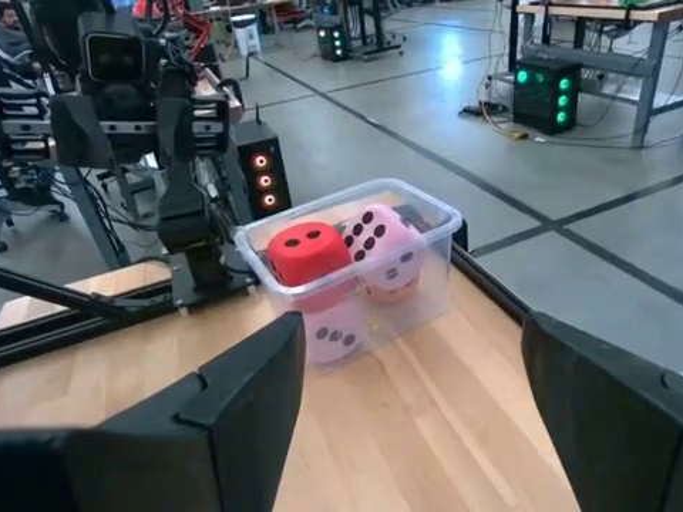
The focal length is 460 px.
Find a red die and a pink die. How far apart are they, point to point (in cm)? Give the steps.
Red die: at (308, 253), depth ≈ 51.1 cm
Pink die: at (380, 232), depth ≈ 54.6 cm
Difference across the image ≈ 8.4 cm
Depth difference = 54.6 - 51.1 = 3.5 cm
Total distance = sqrt(difference across the image^2 + depth difference^2) = sqrt(8.4^2 + 3.5^2) = 9.1 cm
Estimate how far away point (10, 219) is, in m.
3.03
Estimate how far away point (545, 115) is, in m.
3.54
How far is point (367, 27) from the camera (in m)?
6.28
